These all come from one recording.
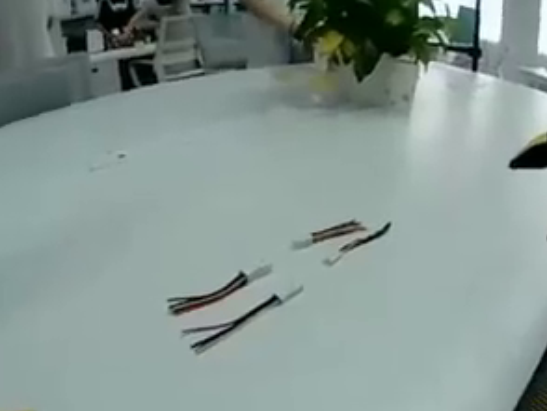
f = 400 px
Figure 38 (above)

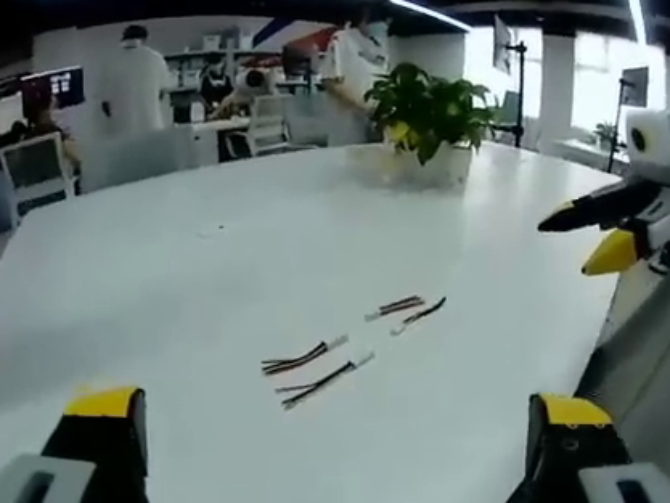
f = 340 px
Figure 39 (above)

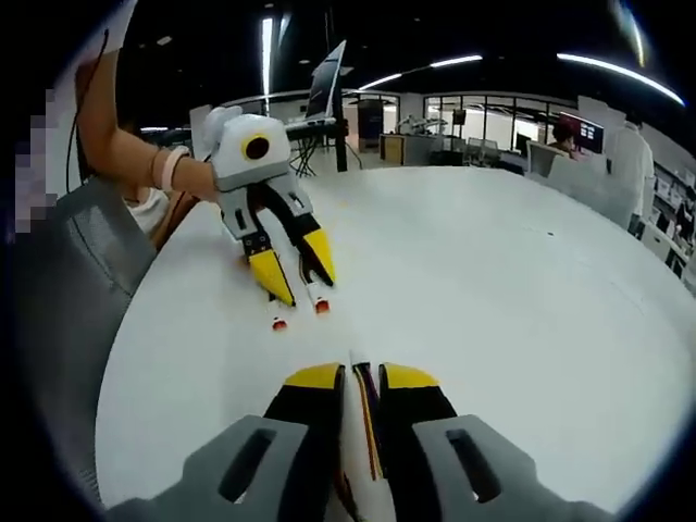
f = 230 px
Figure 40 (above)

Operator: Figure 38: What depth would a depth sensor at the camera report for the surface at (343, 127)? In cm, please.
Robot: 70.7
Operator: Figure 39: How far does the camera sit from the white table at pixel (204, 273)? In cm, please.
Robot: 46.8
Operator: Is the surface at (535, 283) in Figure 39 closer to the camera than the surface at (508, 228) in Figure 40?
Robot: Nope.
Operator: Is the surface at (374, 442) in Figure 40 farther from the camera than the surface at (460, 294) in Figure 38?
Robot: Nope.
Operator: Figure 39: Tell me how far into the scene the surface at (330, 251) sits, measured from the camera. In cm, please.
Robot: 53.3
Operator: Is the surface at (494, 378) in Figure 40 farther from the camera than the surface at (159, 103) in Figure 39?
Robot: Nope.
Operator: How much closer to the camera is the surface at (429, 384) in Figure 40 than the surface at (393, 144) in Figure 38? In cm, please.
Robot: 53.6
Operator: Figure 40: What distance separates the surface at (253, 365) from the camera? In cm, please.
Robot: 12.7
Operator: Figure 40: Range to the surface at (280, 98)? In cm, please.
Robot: 454.8
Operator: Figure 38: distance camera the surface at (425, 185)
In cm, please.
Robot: 48.5
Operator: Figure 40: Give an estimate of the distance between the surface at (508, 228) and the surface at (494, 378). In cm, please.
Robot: 26.5
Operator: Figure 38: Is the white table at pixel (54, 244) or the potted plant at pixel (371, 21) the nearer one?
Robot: white table
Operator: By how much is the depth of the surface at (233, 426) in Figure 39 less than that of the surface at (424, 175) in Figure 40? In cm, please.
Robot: 33.8
